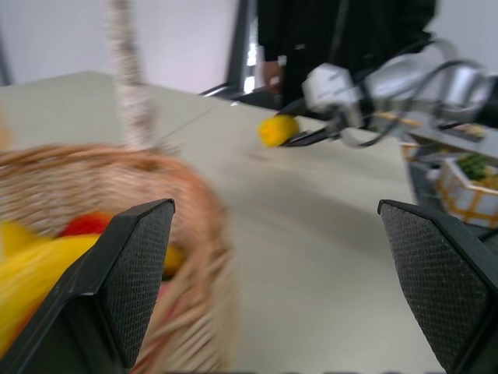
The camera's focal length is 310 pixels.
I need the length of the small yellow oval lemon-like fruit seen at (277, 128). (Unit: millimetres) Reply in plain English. The estimated length of the small yellow oval lemon-like fruit seen at (277, 128) is 59 mm.
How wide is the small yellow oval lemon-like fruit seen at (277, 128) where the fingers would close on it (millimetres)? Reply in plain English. Side to side, the width of the small yellow oval lemon-like fruit seen at (277, 128) is about 39 mm.
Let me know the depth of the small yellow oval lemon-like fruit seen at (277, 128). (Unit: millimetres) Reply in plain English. The z-distance from the camera to the small yellow oval lemon-like fruit seen at (277, 128) is 443 mm.
